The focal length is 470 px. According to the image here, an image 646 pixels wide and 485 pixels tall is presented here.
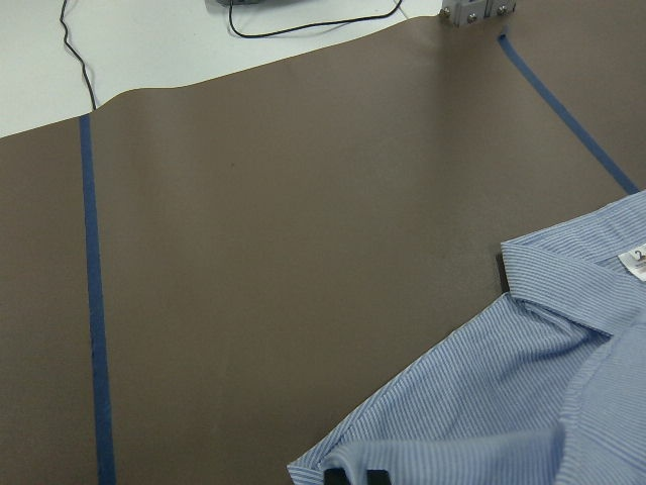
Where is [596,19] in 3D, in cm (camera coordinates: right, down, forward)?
(26.7, -22.1, 45.7)

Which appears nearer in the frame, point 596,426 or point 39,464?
point 596,426

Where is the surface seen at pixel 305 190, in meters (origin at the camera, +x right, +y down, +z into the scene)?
(-0.014, -0.043, 0.372)

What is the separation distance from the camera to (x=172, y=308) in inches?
12.80

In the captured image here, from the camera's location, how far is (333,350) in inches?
11.82

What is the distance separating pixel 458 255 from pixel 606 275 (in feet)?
0.314

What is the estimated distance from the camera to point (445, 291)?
0.317 meters

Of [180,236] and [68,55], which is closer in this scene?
[180,236]

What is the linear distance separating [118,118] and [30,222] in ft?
0.402

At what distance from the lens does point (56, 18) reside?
724mm

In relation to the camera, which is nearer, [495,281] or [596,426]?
[596,426]

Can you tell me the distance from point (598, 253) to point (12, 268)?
1.395 feet

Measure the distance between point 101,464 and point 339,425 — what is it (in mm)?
141

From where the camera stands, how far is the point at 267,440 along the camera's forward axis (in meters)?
0.274

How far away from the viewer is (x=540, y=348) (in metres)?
0.289

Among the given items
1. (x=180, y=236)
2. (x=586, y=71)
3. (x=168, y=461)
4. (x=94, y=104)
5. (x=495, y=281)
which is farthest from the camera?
(x=94, y=104)

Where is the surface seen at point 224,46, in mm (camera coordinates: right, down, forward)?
(-138, -277, 655)

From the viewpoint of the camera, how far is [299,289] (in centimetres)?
32.5

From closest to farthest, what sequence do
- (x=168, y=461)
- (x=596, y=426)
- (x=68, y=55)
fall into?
(x=596, y=426)
(x=168, y=461)
(x=68, y=55)

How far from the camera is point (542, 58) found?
43.3 cm

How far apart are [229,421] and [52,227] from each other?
218 mm

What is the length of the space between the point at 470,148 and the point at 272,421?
0.847 ft

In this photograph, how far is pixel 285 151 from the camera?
396 mm
